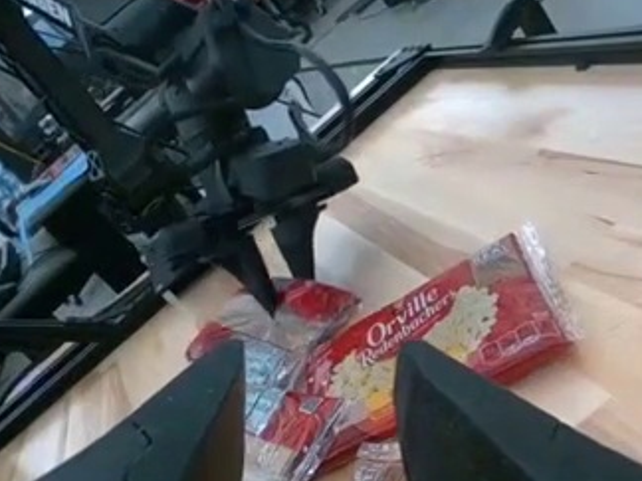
Operator: Estimate the real-world distance between pixel 0,266 and pixel 74,276. Measure in m. Tell me briefly.
Robot: 0.217 m
Operator: Could you figure out which of pixel 0,266 and pixel 417,256 is farther away? Tell me briefly.
Robot: Pixel 0,266 is more distant.
Operator: Give me the depth of pixel 60,246. Measure in m. Tell me briefly.
Robot: 1.126 m or so.
Operator: Give me the depth of pixel 62,97. Measure in m. Tell me briefly.
Robot: Estimated at 0.650 m.
Operator: How far away from the viewer does pixel 74,276 sit, in m? Tell me briefly.
Robot: Looks like 1.113 m.
Operator: 1 m: is pixel 395,204 farther than that from the camera? Return a boolean.
Robot: False
Operator: If you stretched a string from pixel 417,256 straight to pixel 395,204, how long would it be, in m? Tell me briefly.
Robot: Around 0.104 m.
Operator: I want to know how far pixel 395,222 is from pixel 62,97. Measure in m. Tell me briefly.
Robot: That's roughly 0.365 m.
